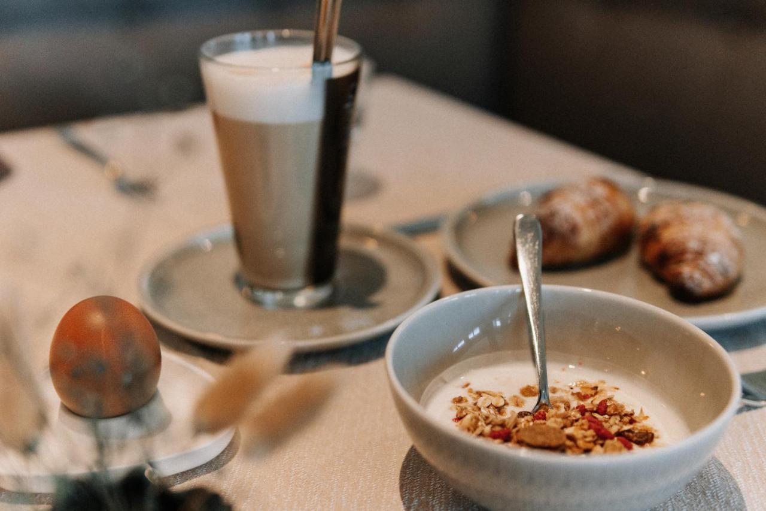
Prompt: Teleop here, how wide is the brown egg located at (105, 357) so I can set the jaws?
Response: about 4.7 centimeters

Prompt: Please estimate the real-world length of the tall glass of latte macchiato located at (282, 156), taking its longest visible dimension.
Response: about 14.6 centimeters

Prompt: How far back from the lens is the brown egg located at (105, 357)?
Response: about 48.8 centimeters

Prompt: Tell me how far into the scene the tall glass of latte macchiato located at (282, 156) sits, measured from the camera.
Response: about 60.2 centimeters

